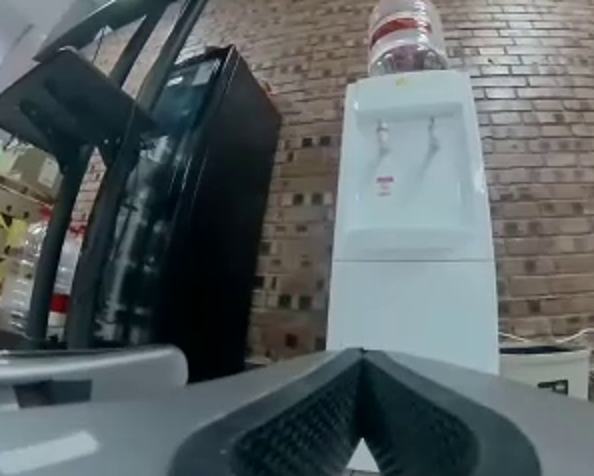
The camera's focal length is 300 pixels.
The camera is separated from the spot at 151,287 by 69.0 cm.
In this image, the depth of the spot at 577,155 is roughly 72.4 cm.
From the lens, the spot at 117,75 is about 78.7 cm away.
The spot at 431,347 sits 46.5 cm from the camera.
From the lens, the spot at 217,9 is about 170.0 cm away.
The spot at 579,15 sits 79.0 cm from the camera.
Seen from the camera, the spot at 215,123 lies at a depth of 81.1 cm.
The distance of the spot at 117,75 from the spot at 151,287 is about 61.8 cm.
